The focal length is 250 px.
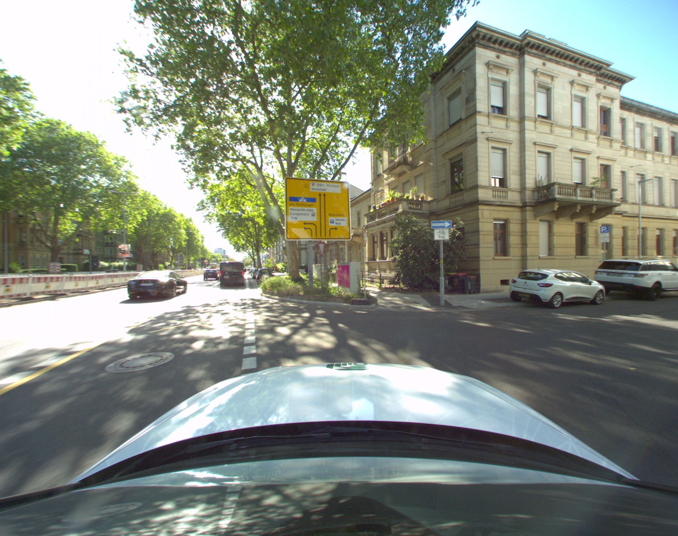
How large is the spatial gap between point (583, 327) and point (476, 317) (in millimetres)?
2464

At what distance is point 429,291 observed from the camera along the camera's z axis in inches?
526

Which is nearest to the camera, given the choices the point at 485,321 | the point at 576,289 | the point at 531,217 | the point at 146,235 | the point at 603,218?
the point at 485,321

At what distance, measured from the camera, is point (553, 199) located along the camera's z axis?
13165 millimetres

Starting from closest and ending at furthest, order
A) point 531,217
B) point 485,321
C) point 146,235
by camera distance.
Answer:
1. point 485,321
2. point 531,217
3. point 146,235

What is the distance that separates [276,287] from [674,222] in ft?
99.8

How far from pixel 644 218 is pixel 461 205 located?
1588cm

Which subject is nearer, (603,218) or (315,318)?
(315,318)

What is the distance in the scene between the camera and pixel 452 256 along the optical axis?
41.1 feet

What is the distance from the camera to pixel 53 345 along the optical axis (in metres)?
4.96

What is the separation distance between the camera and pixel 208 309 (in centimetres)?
934

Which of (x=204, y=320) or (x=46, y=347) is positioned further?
(x=204, y=320)

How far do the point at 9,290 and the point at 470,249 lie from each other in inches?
835

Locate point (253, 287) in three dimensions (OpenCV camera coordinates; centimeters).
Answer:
(-771, 174, 2176)

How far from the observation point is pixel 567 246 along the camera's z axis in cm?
1495

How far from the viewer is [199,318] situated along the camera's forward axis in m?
7.72

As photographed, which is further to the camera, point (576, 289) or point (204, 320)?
point (576, 289)

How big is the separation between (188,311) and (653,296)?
64.0 ft

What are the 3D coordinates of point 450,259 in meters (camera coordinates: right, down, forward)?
(5.61, -0.36, 13.41)

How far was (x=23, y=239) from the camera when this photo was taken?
39.9 m

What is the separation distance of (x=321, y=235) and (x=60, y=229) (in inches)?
2079

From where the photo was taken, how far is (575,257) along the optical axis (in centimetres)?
1521

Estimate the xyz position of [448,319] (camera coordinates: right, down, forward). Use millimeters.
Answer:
(3147, 1568, 7582)
